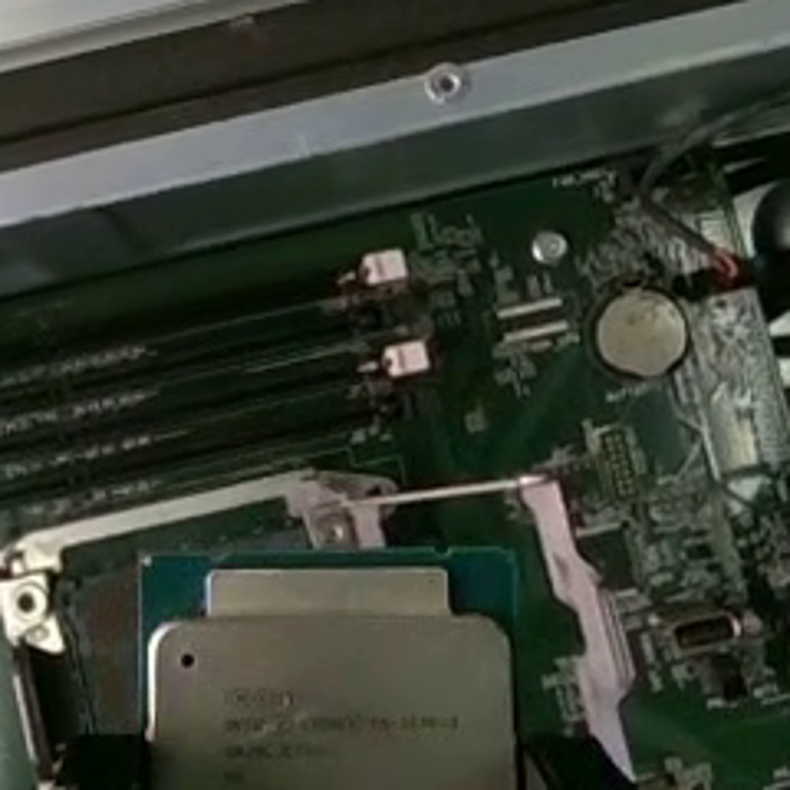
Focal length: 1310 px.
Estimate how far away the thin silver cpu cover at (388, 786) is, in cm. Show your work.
Real size ~ 4.0 cm
Endpoints: (153, 786), (515, 786)
Size in pixels = 515 - 153 = 362 px
Depth = focal length * real size / size in pixels = 1310 * 4.0 / 362 = 14.5 cm
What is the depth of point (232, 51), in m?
0.157
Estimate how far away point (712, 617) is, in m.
0.283
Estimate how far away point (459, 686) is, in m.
0.147
